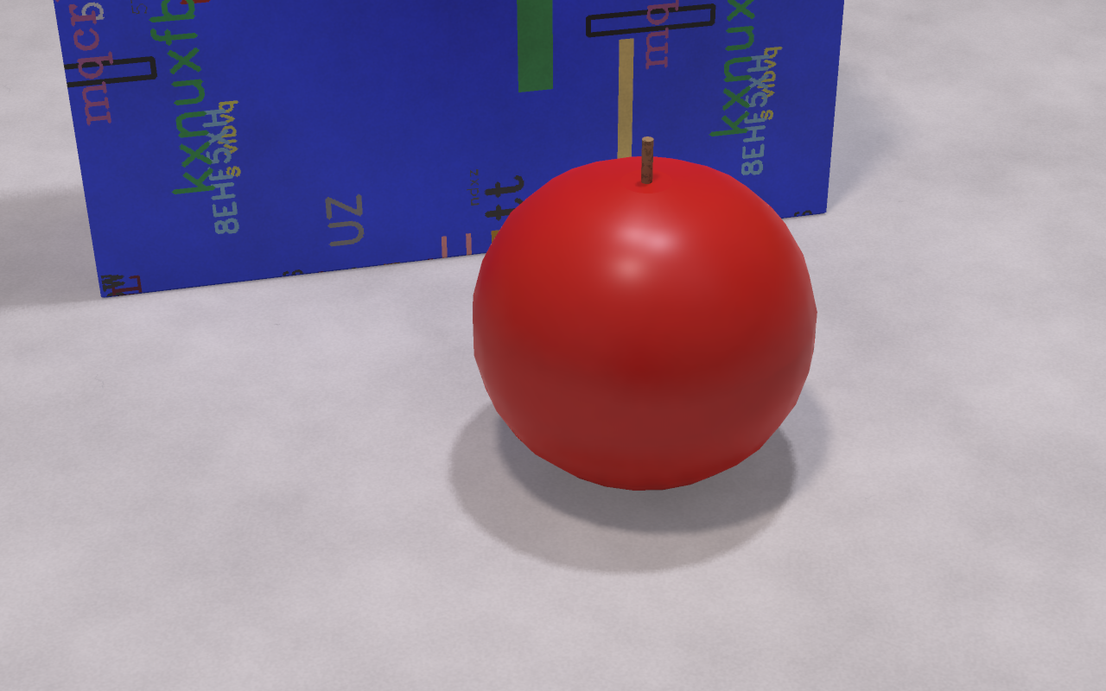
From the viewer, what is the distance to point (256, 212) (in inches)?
19.57

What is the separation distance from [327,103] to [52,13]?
229 mm

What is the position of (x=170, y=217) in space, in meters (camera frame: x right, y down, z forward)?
(-0.102, -0.034, 0.492)

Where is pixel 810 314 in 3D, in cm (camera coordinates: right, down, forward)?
(5.7, -0.7, 40.7)

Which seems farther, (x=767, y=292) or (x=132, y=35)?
(x=132, y=35)

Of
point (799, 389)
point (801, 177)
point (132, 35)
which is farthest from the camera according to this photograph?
point (801, 177)

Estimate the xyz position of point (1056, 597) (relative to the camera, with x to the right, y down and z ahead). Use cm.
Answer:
(10.8, 5.4, 39.5)

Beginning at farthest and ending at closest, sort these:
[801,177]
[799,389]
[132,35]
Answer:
1. [801,177]
2. [132,35]
3. [799,389]

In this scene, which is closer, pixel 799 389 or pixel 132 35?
pixel 799 389

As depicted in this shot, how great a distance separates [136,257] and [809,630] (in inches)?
8.49

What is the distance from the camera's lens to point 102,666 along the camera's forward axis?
37.8 cm

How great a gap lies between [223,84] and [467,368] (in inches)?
3.81

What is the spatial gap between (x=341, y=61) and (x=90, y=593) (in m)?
0.158

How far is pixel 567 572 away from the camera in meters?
0.403

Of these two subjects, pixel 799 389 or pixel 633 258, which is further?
pixel 799 389

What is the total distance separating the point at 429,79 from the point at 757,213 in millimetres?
122

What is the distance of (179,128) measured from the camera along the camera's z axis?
479 mm

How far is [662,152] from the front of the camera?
1.691 ft

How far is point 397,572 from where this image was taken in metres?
0.403

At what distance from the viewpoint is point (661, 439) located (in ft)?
1.286

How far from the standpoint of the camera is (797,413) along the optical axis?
0.454 meters

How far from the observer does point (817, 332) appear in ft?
1.591

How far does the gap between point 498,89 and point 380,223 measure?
1.96 inches
